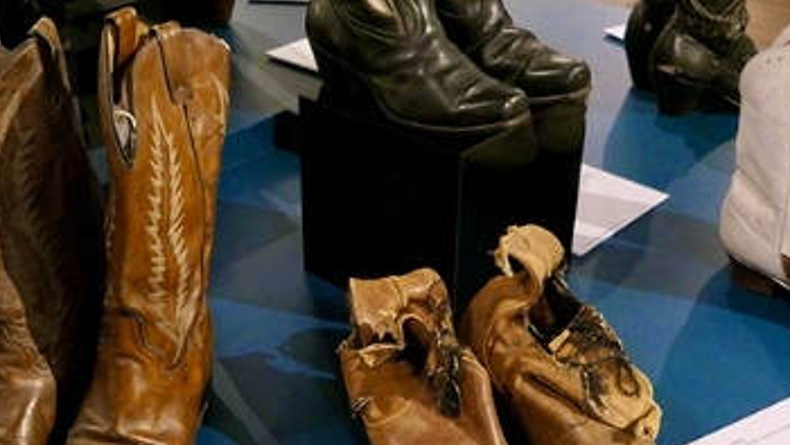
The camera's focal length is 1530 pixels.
The black display stand at pixel x=429, y=193 lies at a distance from the worn leather lace-up shoe at pixel x=578, y=407 of about 0.279 m.
